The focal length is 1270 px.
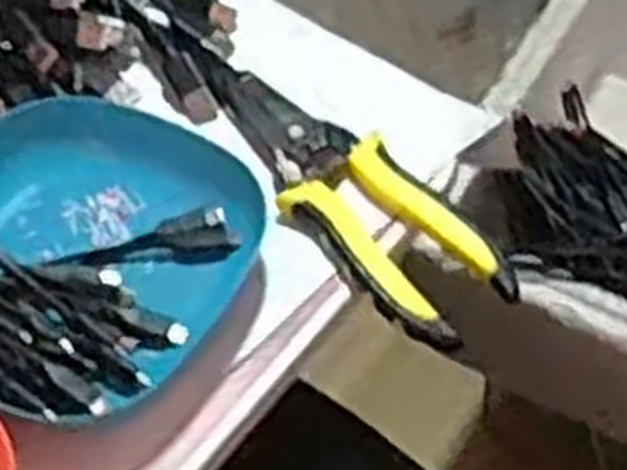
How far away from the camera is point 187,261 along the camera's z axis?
21.21 inches

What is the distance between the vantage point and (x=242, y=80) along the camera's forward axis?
23.37 inches

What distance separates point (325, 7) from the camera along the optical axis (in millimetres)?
1216

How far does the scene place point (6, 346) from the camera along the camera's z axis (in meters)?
0.514

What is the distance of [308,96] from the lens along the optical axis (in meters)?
0.603

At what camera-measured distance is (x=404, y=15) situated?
1.144 metres

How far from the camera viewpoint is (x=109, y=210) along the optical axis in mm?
555

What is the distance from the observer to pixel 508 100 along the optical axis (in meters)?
0.778

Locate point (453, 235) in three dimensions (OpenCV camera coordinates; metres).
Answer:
(0.059, 0.000, 0.528)

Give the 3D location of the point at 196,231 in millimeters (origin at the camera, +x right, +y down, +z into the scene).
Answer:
(-48, -2, 545)

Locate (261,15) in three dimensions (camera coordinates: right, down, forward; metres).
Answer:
(-0.024, -0.108, 0.623)

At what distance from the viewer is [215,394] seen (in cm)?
51.6
